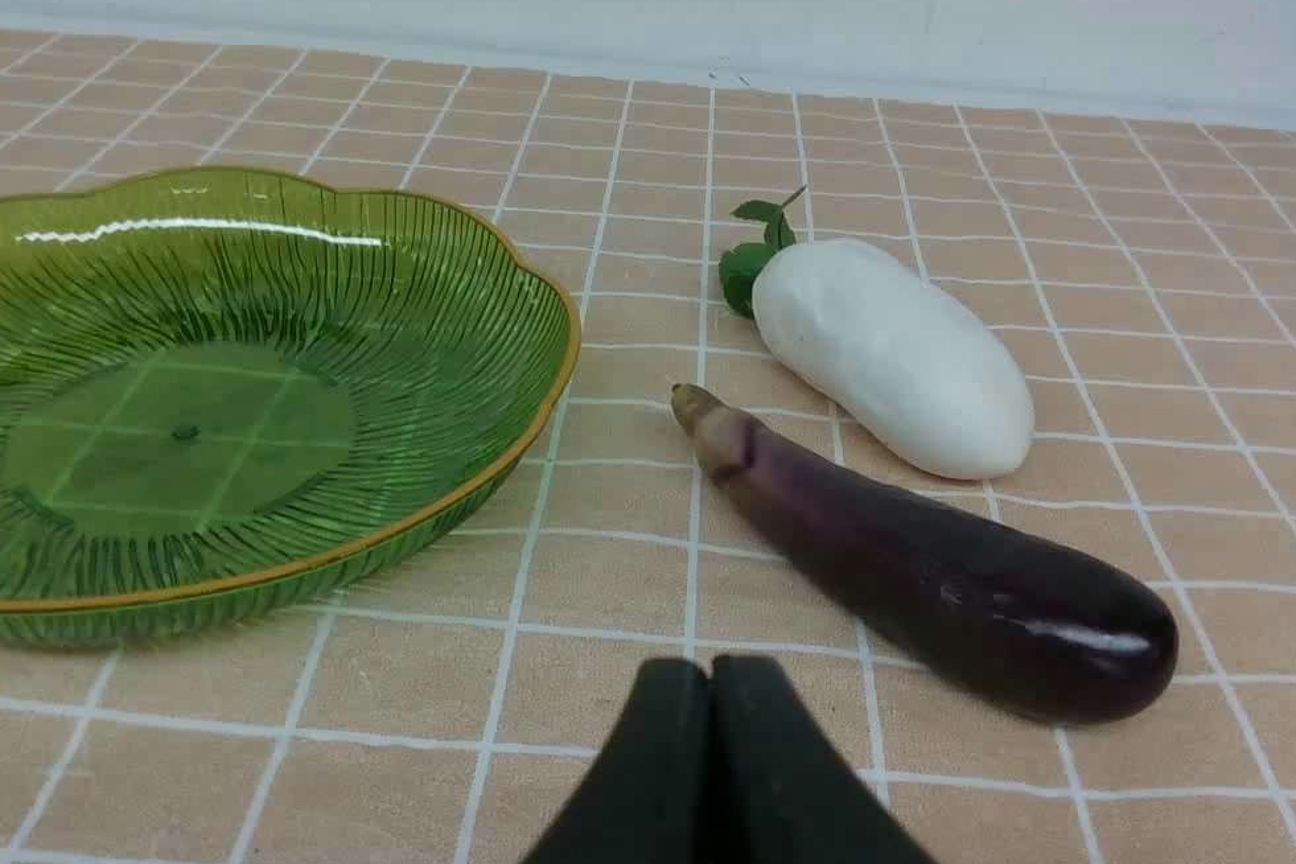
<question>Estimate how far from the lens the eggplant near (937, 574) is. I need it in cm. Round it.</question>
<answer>The camera is 31 cm from the eggplant near (937, 574).</answer>
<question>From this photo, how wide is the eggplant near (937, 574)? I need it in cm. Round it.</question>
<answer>Approximately 4 cm.</answer>
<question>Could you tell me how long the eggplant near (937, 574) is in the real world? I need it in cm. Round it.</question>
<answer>I'd put the eggplant near (937, 574) at 14 cm.</answer>
